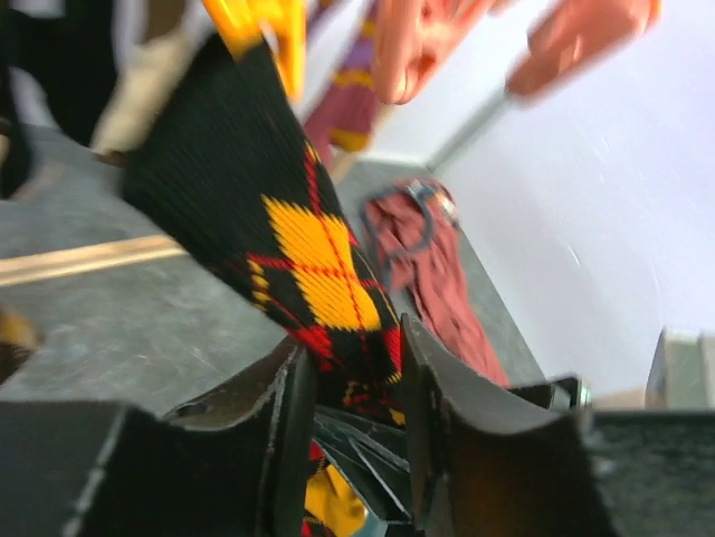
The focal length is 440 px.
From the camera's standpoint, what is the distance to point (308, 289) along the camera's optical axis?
4.40 inches

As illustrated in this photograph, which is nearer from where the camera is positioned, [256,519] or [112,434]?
[112,434]

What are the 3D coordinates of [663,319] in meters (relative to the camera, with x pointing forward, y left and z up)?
(0.767, -0.530, -0.088)

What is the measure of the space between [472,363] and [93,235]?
601mm

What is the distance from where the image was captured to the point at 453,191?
1078 mm

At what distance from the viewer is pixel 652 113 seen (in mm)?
756

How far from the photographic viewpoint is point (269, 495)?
7.0cm

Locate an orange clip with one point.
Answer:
[248, 18]

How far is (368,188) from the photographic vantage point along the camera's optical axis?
885 millimetres

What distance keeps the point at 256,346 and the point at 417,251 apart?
1.078ft

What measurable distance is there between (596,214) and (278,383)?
35.07 inches

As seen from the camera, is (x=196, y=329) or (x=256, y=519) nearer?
(x=256, y=519)

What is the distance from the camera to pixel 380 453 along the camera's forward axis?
191 mm

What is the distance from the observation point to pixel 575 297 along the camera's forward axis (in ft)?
2.867

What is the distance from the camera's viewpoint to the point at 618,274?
81.5cm

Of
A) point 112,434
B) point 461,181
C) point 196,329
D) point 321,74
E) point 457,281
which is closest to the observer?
point 112,434

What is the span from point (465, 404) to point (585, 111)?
0.927 meters

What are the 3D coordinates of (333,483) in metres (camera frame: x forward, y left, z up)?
(0.472, 0.033, -0.232)
